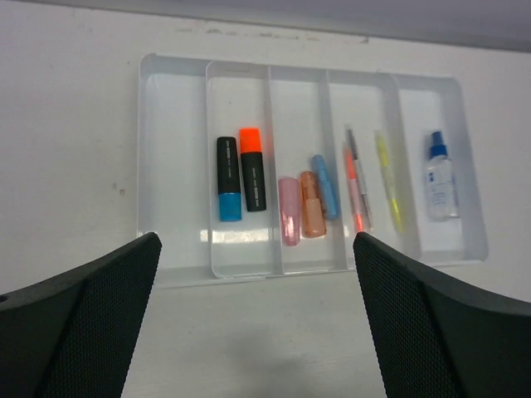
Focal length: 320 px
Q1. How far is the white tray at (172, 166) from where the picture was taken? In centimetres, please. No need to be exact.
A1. Approximately 39 cm

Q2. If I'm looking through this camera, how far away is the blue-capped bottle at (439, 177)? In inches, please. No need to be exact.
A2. Approximately 18 in

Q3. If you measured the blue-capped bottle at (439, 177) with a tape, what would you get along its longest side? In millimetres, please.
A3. Approximately 129 mm

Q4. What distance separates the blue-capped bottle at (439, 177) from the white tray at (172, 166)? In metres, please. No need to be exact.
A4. Approximately 0.36 m

